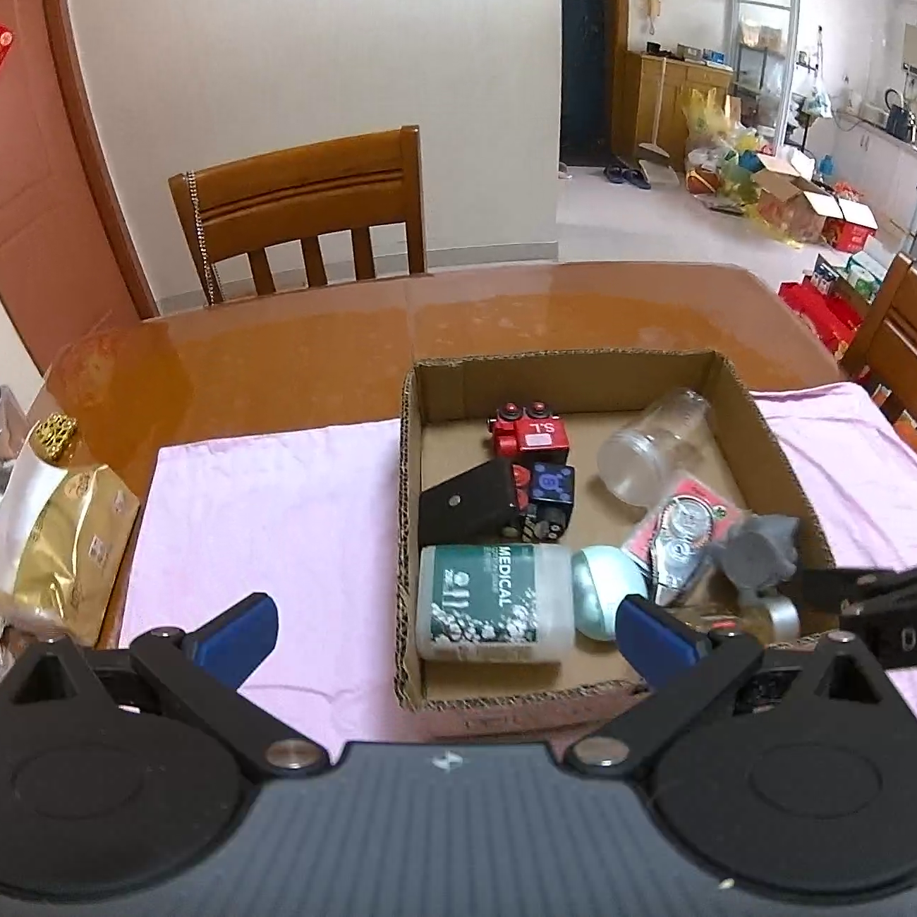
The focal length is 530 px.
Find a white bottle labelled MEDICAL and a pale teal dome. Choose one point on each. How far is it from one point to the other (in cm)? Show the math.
White bottle labelled MEDICAL: pixel (496, 597), depth ≈ 26.6 cm
Pale teal dome: pixel (605, 586), depth ≈ 28.7 cm
Difference across the image ≈ 6.5 cm
Depth difference = 28.7 - 26.6 = 2.1 cm
Straight-line distance = √(difference across the image² + depth difference²) = √(6.5² + 2.1²) = 6.8 cm
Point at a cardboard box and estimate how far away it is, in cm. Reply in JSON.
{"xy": [408, 494], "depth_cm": 29.7}
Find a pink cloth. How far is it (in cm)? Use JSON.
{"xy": [270, 508], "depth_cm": 38.0}
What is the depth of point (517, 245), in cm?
207.9
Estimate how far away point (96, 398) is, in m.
0.488
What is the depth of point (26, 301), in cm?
113.7
